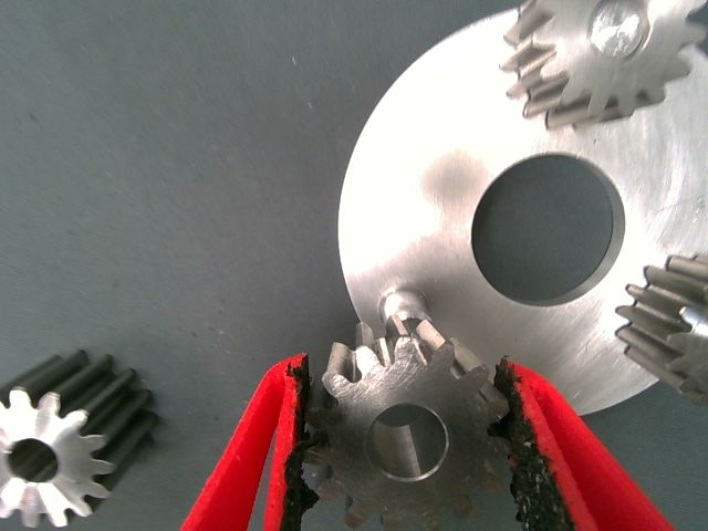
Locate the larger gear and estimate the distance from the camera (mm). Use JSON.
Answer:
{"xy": [405, 440], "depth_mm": 90}

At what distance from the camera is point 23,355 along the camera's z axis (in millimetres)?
157

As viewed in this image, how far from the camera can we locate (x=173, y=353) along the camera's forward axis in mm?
156

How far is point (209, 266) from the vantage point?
0.149m

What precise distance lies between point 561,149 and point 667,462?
0.434ft

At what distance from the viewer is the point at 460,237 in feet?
0.462

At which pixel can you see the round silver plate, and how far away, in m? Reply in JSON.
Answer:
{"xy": [431, 221], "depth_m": 0.139}

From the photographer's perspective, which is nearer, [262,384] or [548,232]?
[262,384]

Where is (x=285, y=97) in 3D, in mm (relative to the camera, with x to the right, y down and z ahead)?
(-24, -56, 138)

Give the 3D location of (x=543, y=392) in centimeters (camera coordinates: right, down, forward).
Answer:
(3.4, 2.3, 8.0)

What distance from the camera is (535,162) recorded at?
0.141m

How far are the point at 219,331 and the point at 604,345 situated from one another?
0.444 feet

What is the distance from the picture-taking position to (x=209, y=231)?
147 millimetres

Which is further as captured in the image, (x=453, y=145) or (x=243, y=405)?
(x=243, y=405)

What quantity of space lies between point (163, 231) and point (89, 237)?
2.6 cm

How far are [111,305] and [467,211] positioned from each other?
0.417 feet

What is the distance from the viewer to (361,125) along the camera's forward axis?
0.455ft

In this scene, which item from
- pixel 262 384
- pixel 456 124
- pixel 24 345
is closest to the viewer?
pixel 262 384

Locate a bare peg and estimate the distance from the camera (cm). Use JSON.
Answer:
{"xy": [399, 304], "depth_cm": 12.8}

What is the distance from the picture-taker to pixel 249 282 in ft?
0.493
